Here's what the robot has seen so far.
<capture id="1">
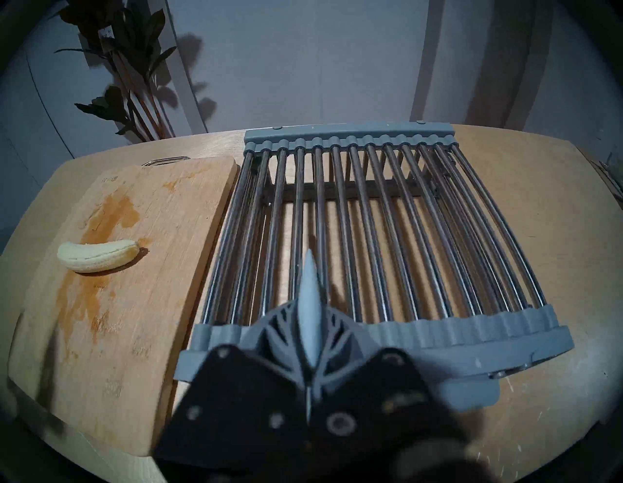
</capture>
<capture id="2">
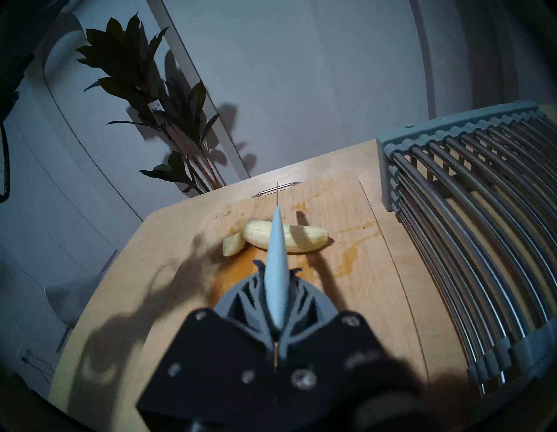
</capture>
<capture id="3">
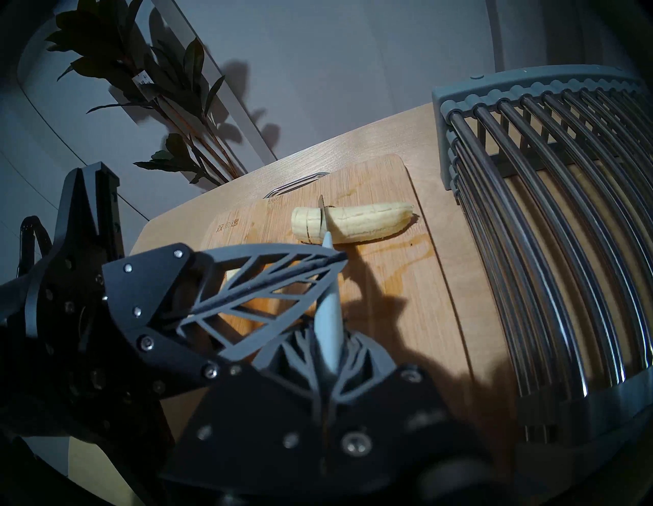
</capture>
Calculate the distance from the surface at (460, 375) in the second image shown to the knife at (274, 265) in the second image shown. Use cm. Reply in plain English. The straight-line distance between the surface at (460, 375) in the second image shown and the knife at (274, 265) in the second image shown is 15.0 cm.
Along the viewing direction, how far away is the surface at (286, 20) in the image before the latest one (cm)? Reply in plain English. Measured from the camera, the surface at (286, 20) in the image before the latest one is 105.7 cm away.
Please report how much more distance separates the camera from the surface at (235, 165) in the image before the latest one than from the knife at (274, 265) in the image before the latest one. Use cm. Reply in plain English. The surface at (235, 165) in the image before the latest one sits deeper in the scene than the knife at (274, 265) in the image before the latest one, by 141.4 cm.
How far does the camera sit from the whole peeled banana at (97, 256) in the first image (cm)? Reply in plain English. Looking through the camera, the whole peeled banana at (97, 256) in the first image is about 21.2 cm away.
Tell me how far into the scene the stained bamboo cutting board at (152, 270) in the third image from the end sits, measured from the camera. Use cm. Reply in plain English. The camera sees the stained bamboo cutting board at (152, 270) in the third image from the end at a depth of 22.8 cm.
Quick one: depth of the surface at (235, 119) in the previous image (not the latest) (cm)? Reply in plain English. The surface at (235, 119) in the previous image (not the latest) is at a depth of 145.4 cm.
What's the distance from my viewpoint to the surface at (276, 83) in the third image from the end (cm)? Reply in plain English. The distance from the camera to the surface at (276, 83) in the third image from the end is 132.8 cm.
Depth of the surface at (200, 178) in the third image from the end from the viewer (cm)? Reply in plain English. The distance from the camera to the surface at (200, 178) in the third image from the end is 31.4 cm.
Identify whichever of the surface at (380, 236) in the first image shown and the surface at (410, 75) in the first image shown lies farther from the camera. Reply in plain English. Of the surface at (380, 236) in the first image shown and the surface at (410, 75) in the first image shown, the one farther from the camera is the surface at (410, 75) in the first image shown.
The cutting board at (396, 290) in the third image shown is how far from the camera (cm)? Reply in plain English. As far as I can tell, the cutting board at (396, 290) in the third image shown is 16.9 cm from the camera.
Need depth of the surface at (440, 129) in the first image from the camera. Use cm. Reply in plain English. The camera sees the surface at (440, 129) in the first image at a depth of 22.0 cm.
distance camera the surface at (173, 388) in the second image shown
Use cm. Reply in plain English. From the lens, the surface at (173, 388) in the second image shown is about 4.9 cm away.
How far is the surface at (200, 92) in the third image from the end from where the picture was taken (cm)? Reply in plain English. The range from the camera to the surface at (200, 92) in the third image from the end is 134.9 cm.
